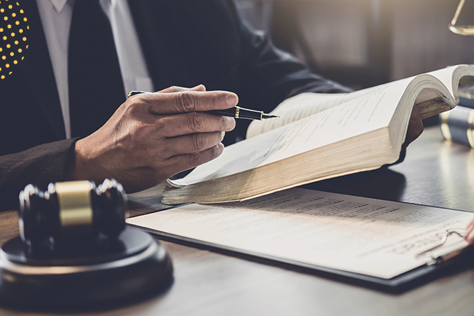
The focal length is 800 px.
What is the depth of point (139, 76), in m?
1.261
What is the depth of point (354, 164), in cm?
68.7
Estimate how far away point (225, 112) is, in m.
0.797
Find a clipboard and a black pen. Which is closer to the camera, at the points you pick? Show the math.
Clipboard: at (332, 273), depth ≈ 57.9 cm
Black pen: at (229, 111), depth ≈ 79.6 cm
Compare the depths: 57.9 < 79.6
Closer: clipboard
